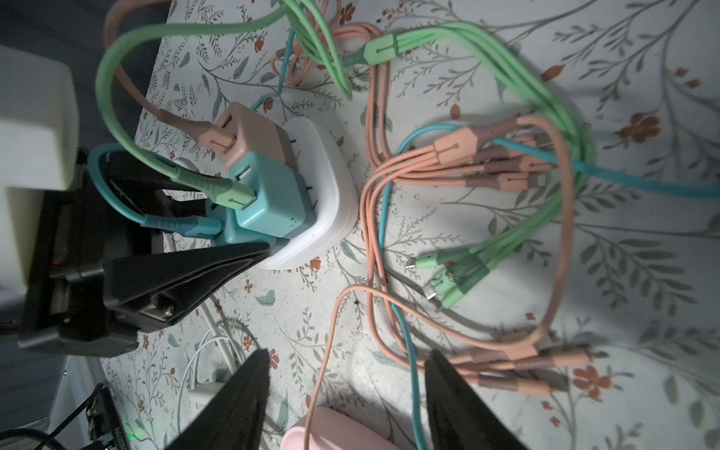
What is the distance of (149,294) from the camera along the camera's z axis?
0.417 ft

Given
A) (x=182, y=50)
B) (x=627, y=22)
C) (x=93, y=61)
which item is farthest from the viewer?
(x=93, y=61)

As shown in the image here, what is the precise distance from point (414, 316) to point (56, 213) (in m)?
0.204

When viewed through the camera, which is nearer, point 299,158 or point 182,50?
point 299,158

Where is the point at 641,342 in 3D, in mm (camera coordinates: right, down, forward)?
(131, 52, 112)

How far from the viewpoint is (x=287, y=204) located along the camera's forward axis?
0.146 meters

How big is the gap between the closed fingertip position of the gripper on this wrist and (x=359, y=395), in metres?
0.110

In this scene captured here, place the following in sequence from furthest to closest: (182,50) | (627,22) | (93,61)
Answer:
(93,61) → (182,50) → (627,22)

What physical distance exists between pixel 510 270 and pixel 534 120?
0.074m

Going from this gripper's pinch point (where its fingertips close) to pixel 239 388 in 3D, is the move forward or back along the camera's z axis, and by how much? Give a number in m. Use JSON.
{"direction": "back", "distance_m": 0.023}

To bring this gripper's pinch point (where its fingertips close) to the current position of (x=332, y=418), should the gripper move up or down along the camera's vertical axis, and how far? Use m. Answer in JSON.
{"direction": "down", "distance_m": 0.080}

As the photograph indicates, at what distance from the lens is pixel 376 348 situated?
0.580 ft

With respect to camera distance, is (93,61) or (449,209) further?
(93,61)

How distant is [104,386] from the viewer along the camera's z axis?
41.8 cm

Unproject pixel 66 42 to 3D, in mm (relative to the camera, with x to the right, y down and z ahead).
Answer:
(-427, -253, 384)

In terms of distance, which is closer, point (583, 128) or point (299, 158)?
point (583, 128)

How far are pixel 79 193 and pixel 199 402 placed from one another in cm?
19.6

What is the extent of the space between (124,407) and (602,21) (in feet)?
2.065

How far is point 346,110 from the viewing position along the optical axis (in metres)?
0.209

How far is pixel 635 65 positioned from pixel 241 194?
20.0cm

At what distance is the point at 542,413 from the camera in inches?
5.01

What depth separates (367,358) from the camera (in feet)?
0.590

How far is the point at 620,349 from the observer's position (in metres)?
0.115

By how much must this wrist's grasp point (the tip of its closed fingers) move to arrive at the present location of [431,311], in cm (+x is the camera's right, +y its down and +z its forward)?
(5.4, 0.4, 6.5)

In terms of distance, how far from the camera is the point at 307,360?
20.7 cm

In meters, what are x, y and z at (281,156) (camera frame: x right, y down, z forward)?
(-0.044, -0.039, 0.170)
